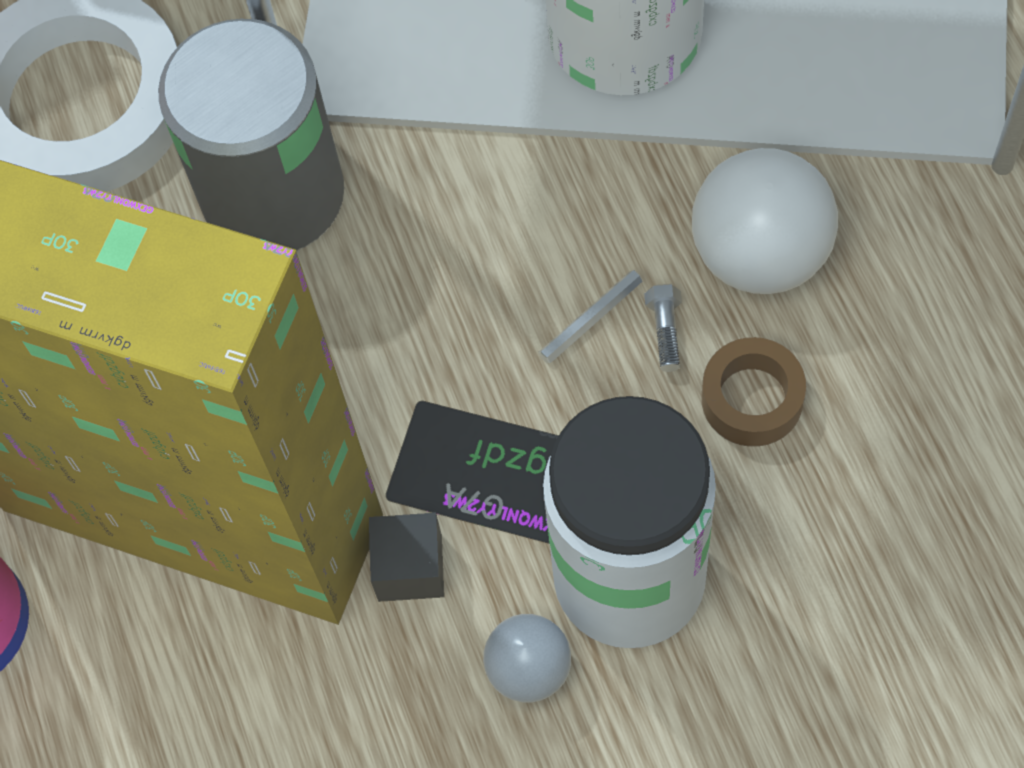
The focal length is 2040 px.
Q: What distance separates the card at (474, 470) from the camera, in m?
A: 0.979 meters
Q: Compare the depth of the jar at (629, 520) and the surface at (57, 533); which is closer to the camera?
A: The jar at (629, 520)
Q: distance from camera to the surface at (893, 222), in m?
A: 1.020 meters
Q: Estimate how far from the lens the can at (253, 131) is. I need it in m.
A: 0.933 meters
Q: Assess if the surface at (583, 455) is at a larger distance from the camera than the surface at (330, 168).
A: Nope
